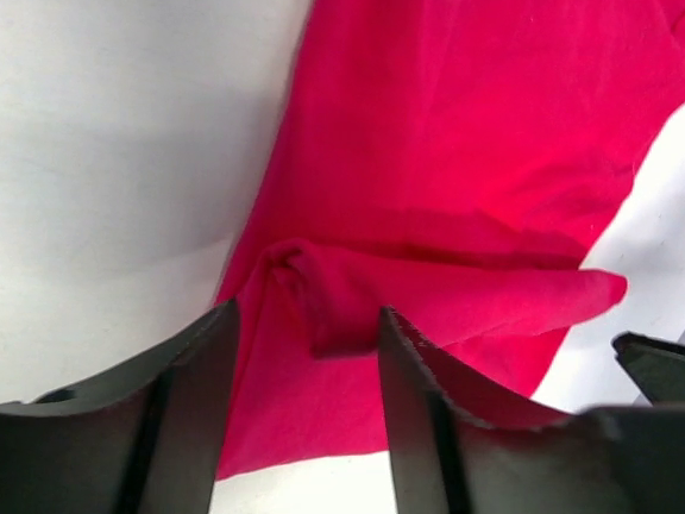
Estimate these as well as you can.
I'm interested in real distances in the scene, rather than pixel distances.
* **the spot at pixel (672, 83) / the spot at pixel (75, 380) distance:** 32.8 cm
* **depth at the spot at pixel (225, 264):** 17.6 cm
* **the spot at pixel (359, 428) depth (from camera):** 22.8 cm
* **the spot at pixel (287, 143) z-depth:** 16.1 cm
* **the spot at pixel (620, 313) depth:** 43.0 cm
